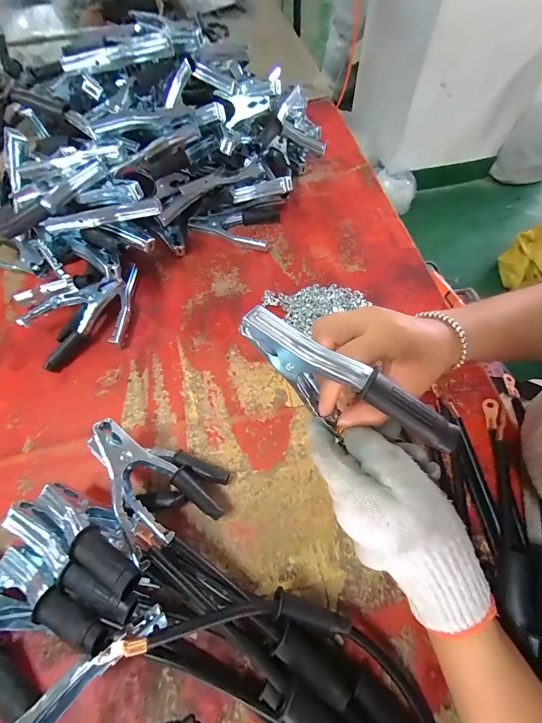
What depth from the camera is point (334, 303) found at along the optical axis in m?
0.399

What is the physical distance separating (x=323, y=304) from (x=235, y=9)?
129.8cm

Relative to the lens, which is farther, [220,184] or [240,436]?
[220,184]

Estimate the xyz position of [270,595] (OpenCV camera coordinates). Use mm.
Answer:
(0, 214, 270)

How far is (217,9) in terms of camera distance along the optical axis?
1.011 m

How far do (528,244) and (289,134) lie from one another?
148.6cm

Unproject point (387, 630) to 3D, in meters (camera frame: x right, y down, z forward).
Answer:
(0.100, 0.232, 0.255)

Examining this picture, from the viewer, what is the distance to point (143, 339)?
0.401 m

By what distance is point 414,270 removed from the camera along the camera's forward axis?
1.424 ft

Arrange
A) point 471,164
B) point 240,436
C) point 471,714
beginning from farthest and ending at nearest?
point 471,164, point 240,436, point 471,714

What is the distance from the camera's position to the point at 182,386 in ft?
1.212

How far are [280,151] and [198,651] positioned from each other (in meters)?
0.691

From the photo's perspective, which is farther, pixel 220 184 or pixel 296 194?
pixel 296 194

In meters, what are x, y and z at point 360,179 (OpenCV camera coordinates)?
(0.163, -0.333, 0.540)

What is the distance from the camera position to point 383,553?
0.604ft

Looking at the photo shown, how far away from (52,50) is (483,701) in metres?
1.623

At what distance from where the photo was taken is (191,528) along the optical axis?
29.8 cm

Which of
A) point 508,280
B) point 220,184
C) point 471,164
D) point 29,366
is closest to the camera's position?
point 29,366

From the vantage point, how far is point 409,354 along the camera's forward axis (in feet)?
0.669

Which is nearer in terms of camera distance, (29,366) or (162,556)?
(162,556)

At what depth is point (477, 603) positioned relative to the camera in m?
0.170

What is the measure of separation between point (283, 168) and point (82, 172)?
0.328 m

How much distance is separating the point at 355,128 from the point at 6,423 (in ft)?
7.054
